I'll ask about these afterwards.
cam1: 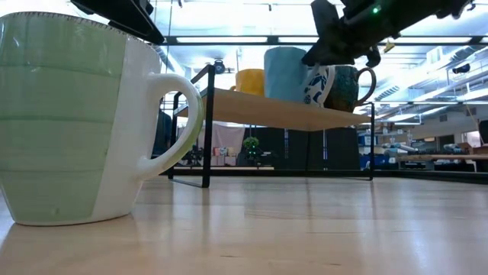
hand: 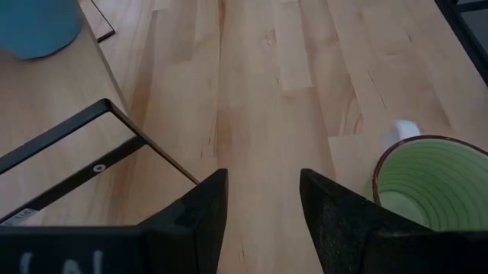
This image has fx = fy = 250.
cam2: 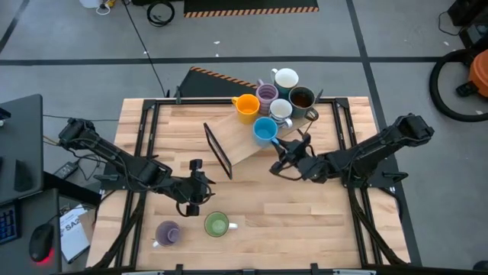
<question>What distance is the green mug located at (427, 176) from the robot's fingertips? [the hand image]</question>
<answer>0.173 meters away.</answer>
